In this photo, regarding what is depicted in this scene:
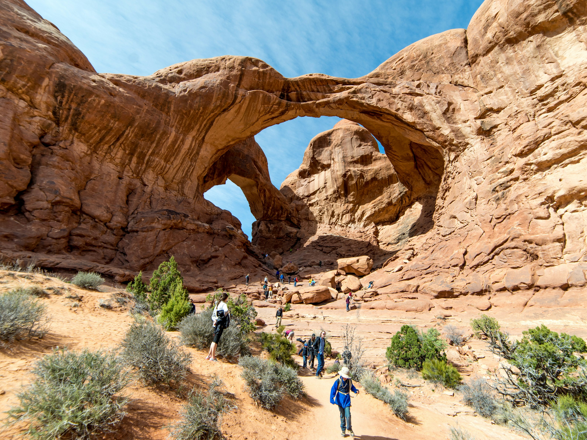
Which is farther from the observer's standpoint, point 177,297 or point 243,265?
point 243,265

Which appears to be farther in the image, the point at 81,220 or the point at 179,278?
the point at 81,220

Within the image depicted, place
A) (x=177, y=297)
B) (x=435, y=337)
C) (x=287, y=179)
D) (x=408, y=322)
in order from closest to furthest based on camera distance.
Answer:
1. (x=177, y=297)
2. (x=435, y=337)
3. (x=408, y=322)
4. (x=287, y=179)

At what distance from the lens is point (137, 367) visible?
458cm

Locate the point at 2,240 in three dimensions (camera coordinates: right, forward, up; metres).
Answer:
(-11.53, 13.08, -0.79)

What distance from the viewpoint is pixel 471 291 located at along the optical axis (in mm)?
13324

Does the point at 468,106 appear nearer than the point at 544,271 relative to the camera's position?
No

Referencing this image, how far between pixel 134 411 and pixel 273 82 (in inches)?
825

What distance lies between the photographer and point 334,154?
31886 mm

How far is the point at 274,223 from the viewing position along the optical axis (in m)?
31.5

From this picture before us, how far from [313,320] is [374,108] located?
13.9 m

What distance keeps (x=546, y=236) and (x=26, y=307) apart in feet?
52.2

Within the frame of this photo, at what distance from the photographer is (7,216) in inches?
543

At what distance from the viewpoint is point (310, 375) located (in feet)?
27.7

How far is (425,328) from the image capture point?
1194 centimetres

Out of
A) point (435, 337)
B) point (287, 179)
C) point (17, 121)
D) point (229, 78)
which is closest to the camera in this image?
point (435, 337)

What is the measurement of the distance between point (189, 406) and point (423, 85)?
20342 mm

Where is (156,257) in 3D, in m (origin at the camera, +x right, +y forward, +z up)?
(-7.59, 17.73, -2.07)

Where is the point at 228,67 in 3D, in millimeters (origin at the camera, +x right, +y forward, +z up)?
(-4192, 20320, 9988)

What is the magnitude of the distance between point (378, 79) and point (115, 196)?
1759cm

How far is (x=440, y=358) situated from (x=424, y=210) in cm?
1604

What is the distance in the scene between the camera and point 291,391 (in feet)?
20.3

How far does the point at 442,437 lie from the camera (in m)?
5.54
